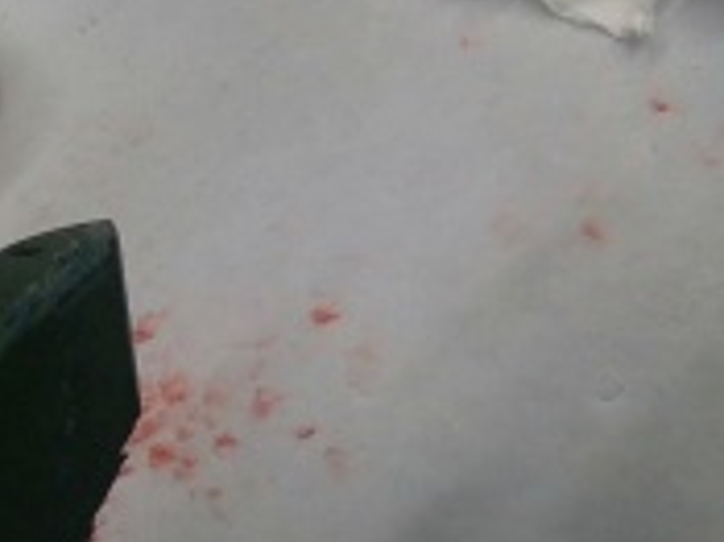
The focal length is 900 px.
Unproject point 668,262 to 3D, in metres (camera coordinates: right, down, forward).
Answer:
(0.048, -0.001, 0.139)

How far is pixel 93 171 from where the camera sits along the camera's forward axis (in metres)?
0.184

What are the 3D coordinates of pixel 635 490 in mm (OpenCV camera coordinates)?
(37, 30, 119)

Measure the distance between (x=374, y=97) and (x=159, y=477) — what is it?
83mm

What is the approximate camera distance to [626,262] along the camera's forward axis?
141mm

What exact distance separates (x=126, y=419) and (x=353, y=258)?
0.061 m

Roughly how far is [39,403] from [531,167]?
0.099m

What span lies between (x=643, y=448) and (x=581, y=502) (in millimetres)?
12

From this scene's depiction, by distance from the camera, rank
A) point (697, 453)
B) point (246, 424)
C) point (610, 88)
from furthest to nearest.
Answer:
point (610, 88) > point (246, 424) > point (697, 453)

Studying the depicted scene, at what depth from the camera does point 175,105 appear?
0.623ft

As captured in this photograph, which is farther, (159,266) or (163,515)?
(159,266)

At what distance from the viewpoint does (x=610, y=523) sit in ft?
0.385

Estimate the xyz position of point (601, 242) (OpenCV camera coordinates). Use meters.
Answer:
(0.039, -0.005, 0.144)

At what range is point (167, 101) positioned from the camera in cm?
19.1

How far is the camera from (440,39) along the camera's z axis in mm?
182

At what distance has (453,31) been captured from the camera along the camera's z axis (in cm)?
18.2

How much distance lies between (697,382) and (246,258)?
79 millimetres

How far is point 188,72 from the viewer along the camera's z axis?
19.5 cm

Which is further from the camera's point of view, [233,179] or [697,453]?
[233,179]

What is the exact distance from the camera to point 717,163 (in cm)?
14.7

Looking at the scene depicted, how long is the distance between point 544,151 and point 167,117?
7.8cm

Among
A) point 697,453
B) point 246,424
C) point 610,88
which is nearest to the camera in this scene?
point 697,453

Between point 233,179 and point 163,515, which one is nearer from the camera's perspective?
point 163,515
